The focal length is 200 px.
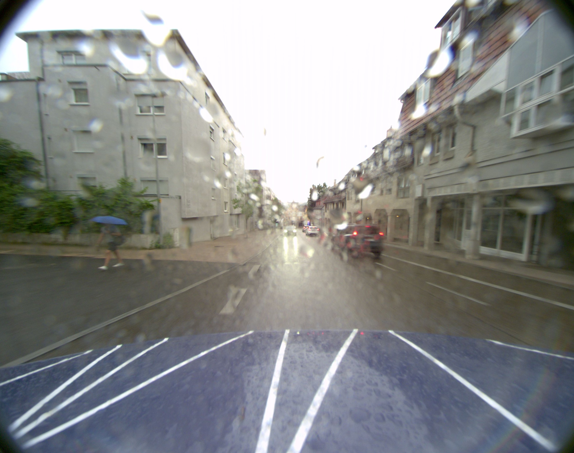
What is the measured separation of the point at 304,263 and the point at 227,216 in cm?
1759

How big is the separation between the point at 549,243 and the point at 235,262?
13045mm

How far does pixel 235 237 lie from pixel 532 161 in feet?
72.5

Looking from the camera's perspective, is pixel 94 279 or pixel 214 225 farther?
pixel 214 225

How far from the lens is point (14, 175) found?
10.7 metres

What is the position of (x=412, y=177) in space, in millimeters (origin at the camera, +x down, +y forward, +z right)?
(-3933, 15314, 9455)

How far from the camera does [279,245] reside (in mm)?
16484

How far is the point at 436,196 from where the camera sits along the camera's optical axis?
11.6m

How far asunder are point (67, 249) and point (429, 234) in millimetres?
19972

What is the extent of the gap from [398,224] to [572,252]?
14.8 metres

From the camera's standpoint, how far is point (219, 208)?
66.8 ft

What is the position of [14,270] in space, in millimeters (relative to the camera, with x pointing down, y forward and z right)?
(1352, 6589, -8933)

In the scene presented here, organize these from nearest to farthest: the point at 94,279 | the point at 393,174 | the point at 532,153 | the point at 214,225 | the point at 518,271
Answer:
the point at 94,279, the point at 532,153, the point at 518,271, the point at 393,174, the point at 214,225

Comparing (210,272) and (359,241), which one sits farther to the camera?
(359,241)

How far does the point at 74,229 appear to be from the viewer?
1100 cm

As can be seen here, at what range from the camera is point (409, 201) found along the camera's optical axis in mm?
15754

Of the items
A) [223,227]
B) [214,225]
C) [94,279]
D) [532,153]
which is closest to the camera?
[94,279]

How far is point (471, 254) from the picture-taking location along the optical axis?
9280 millimetres

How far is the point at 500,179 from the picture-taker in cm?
806

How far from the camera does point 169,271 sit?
7360 mm

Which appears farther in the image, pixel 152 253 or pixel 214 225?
pixel 214 225

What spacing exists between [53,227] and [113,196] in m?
3.27

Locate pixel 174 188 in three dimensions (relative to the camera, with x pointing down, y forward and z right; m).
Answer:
(-2.72, 13.50, -7.64)
